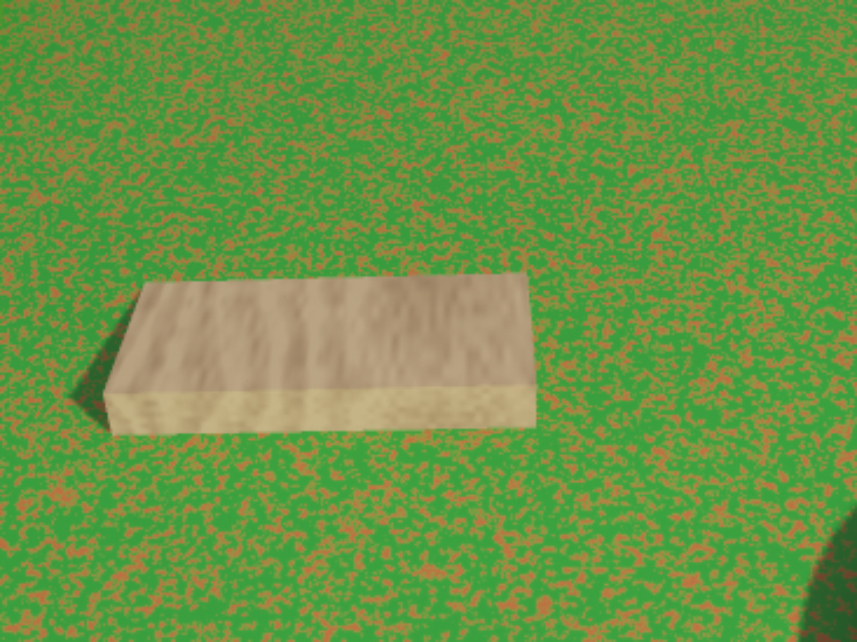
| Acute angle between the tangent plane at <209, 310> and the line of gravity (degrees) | 77° |
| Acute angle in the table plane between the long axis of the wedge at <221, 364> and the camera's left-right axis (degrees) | 0° |
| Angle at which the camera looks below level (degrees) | 39° |
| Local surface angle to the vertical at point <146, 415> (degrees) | 0° |
